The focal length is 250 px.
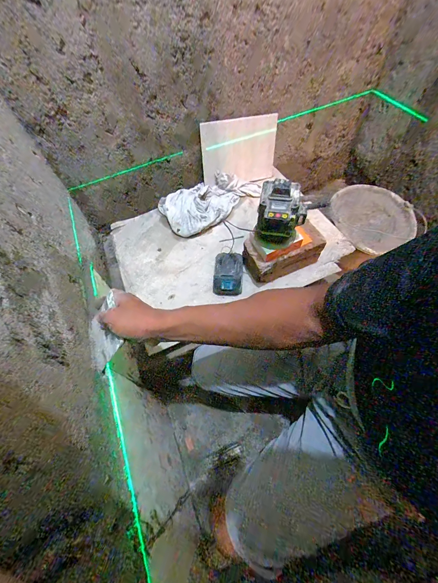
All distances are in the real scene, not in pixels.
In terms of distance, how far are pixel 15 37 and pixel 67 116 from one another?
133mm

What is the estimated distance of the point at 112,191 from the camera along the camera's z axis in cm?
75.6

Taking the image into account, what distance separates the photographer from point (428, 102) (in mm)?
743

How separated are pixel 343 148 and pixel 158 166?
0.794m

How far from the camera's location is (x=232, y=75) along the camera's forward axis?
2.134ft

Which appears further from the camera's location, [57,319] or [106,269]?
[106,269]

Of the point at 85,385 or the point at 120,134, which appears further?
the point at 120,134

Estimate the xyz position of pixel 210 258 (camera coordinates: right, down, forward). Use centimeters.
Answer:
(-2.6, -9.7, 72.8)

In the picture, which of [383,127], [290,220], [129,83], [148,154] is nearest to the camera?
[290,220]

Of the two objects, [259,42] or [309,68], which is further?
[309,68]

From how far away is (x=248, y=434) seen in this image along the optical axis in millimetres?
753

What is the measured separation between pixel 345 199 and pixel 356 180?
38.9 cm

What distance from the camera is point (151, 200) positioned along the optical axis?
0.820 metres

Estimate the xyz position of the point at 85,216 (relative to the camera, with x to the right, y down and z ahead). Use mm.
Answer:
(-407, -231, 766)

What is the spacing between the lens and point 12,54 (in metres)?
0.469

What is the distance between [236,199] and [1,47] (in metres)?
0.598

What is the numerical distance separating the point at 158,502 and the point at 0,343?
369mm

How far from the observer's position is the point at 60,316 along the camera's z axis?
380mm

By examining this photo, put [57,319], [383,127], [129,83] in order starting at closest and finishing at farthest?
[57,319] → [129,83] → [383,127]

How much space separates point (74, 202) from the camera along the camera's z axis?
0.711 metres

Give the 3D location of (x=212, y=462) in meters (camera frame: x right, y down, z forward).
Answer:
(-0.019, 0.475, 0.695)

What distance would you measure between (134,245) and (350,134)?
969 millimetres

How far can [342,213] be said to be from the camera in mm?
848
